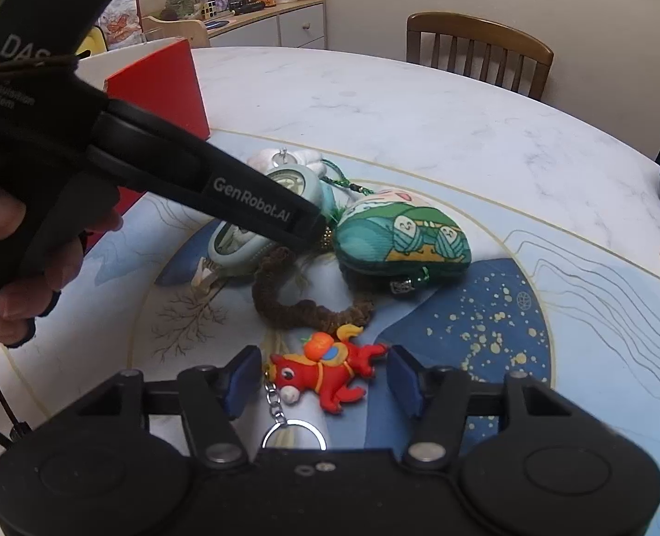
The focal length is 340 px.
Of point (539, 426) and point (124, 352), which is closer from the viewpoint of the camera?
point (539, 426)

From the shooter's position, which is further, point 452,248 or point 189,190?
point 452,248

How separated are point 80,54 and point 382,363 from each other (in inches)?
31.79

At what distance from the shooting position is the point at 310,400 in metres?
0.155

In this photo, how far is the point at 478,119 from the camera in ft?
1.108

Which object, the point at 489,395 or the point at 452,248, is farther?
the point at 452,248

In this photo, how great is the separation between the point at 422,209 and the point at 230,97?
1.097 ft

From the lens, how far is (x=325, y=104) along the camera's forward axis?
0.357m

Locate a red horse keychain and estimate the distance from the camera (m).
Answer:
[330, 374], 0.151 m

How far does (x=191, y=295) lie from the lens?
19.5cm

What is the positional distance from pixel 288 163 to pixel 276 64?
1.198 ft

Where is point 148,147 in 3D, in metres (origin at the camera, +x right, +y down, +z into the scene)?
(-0.050, -0.033, 0.081)

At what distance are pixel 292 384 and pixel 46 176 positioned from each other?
0.134 meters

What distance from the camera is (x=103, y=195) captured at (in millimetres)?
113

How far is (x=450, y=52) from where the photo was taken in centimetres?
88.4

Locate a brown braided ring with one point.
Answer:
[301, 306]

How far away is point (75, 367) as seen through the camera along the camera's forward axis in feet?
0.531

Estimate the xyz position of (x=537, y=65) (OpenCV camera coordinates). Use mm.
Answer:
(603, -589, 738)

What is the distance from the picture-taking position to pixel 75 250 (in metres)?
0.120

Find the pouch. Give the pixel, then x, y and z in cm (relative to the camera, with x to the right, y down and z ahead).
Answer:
(404, 242), at (3.6, -1.2, 16.3)
